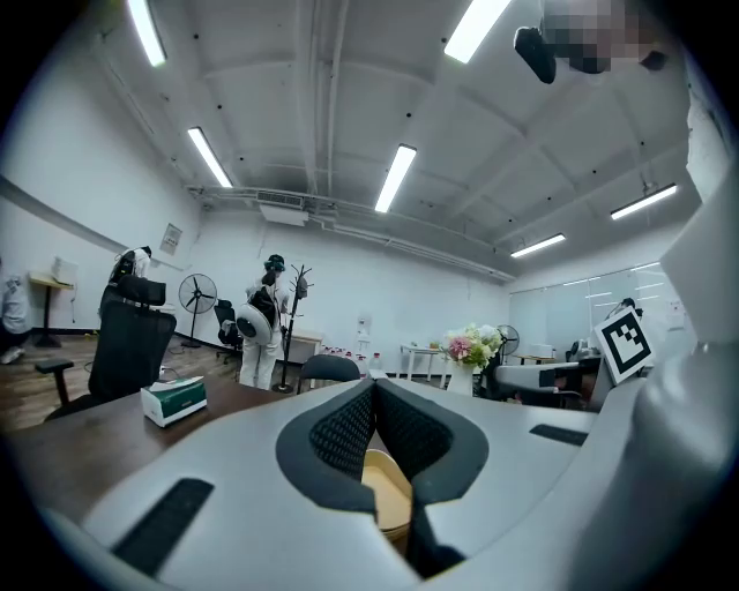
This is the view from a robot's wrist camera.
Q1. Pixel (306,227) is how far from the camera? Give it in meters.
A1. 3.42 m

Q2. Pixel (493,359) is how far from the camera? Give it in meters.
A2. 1.58 m

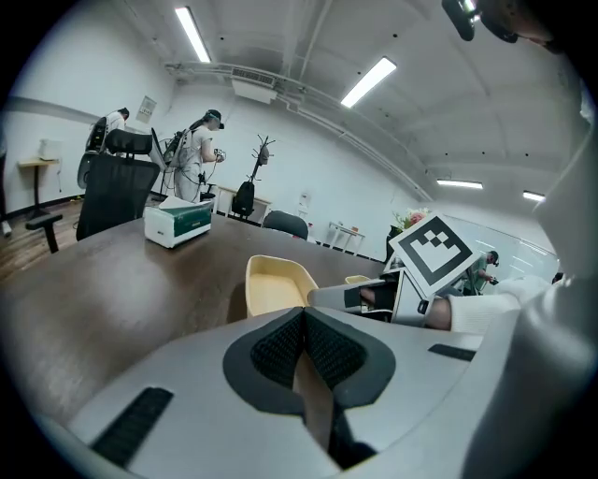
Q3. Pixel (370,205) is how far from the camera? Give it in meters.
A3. 3.58 m

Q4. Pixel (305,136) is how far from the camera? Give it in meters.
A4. 2.82 m

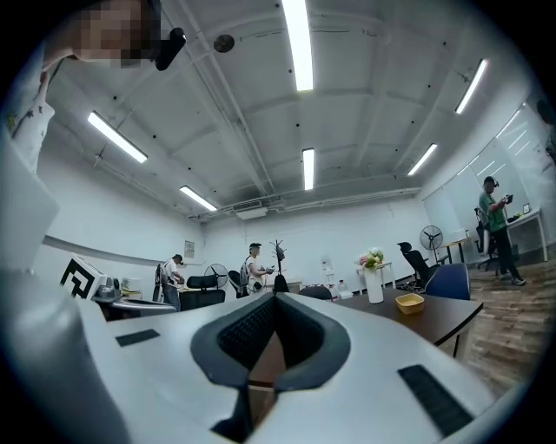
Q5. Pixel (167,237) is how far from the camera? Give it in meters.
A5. 2.92 m

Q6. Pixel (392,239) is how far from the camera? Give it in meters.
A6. 3.14 m

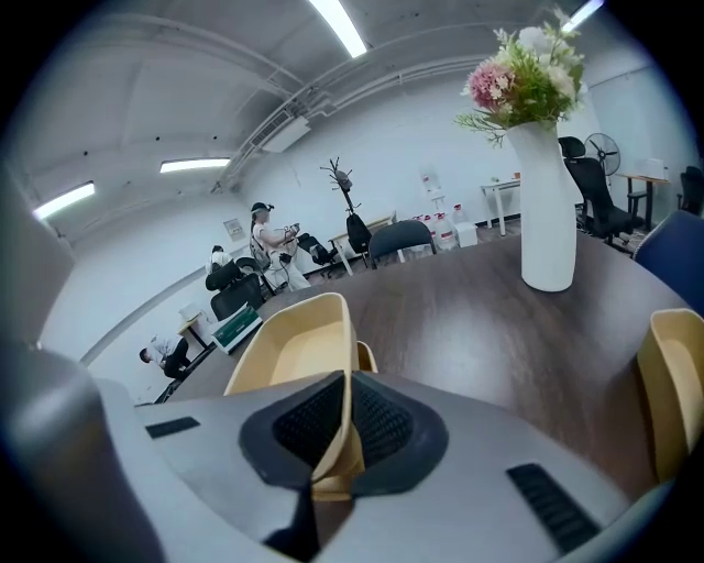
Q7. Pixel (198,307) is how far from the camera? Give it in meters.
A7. 2.41 m

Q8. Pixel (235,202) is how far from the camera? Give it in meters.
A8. 3.32 m

